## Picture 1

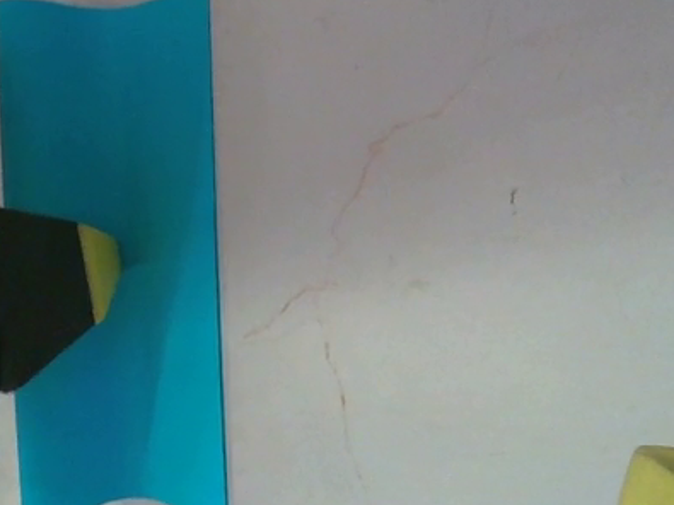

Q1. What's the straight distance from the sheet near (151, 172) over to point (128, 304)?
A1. approximately 2.2 inches

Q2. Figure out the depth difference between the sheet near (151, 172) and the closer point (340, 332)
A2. approximately 1.9 inches

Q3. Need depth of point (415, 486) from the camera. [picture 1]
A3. approximately 7.5 inches

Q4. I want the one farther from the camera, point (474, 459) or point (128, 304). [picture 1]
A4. point (128, 304)

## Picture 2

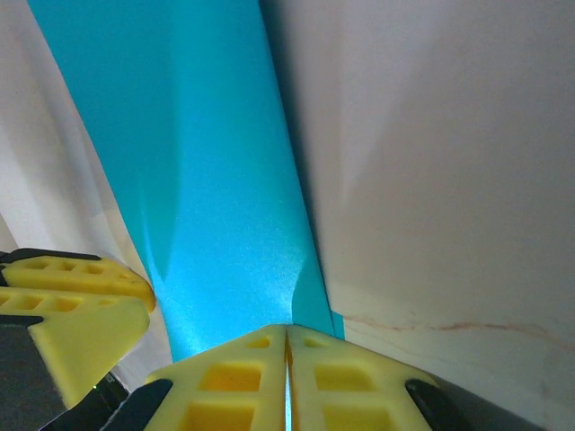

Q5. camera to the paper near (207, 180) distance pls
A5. approximately 3.4 inches

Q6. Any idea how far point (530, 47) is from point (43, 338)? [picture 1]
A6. approximately 6.5 inches

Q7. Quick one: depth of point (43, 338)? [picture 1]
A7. approximately 8.2 inches

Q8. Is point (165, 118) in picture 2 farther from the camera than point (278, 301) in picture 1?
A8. no

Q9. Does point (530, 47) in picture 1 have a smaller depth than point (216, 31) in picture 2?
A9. no

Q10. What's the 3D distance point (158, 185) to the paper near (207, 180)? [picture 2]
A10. approximately 1.2 inches

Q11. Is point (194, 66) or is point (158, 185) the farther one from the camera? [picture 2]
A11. point (158, 185)

